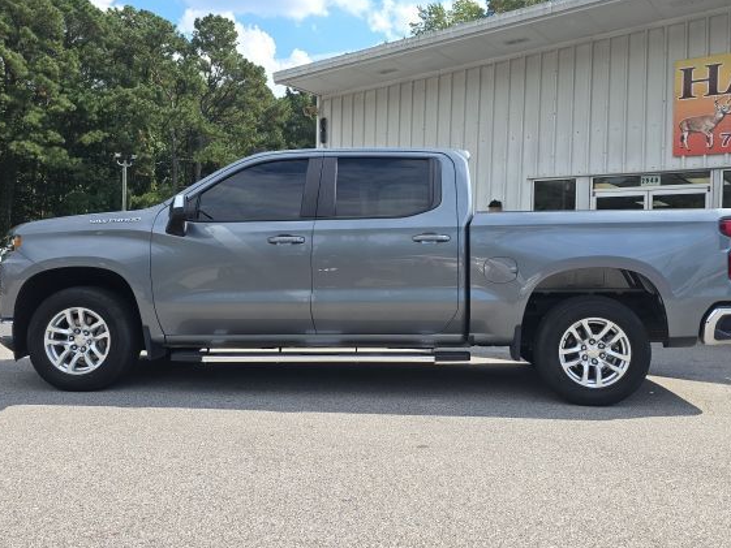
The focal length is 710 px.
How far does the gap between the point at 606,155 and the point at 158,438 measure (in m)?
9.77

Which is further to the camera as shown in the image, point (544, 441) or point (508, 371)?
point (508, 371)

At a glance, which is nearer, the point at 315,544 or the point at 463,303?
the point at 315,544

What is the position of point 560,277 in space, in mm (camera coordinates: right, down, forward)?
(1557, 31, 5641)

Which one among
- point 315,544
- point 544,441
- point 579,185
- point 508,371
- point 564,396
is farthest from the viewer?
point 579,185

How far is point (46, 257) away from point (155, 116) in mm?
42041

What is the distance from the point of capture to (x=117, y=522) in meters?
3.23

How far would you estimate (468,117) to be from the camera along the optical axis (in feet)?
45.3

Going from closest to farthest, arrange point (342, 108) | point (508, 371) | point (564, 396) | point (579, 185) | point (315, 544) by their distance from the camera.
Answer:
point (315, 544) < point (564, 396) < point (508, 371) < point (579, 185) < point (342, 108)

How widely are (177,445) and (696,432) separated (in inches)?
135

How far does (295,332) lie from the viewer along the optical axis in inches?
227

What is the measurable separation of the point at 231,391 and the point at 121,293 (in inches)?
49.0

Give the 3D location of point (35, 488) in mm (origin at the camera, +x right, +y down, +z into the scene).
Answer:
(-1668, 1088, 3653)

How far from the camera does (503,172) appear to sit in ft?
43.8

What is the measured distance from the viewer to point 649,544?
299cm

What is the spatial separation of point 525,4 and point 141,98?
2389 cm

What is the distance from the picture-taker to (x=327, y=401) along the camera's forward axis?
5647 millimetres

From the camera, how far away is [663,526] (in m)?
3.19

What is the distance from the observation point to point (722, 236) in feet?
17.6

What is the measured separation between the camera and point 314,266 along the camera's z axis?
5674mm

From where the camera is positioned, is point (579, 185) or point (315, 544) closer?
point (315, 544)

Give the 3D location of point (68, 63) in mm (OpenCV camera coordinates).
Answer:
(-17798, -12656, 42948)

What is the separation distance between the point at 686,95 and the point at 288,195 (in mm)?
8216
